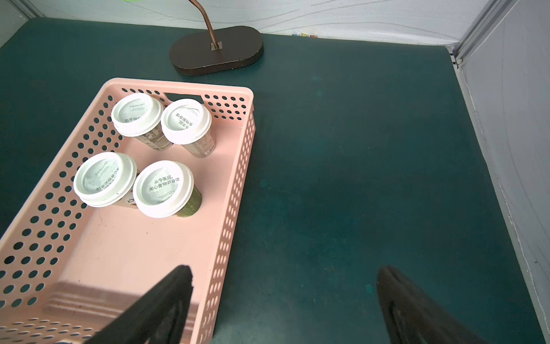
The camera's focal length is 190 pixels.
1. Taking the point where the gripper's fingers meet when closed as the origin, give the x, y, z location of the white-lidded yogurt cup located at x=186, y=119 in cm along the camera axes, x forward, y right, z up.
(20.7, -14.9, 12.1)
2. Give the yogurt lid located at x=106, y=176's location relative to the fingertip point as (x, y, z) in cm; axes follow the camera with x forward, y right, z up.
(17.1, -24.3, 4.0)
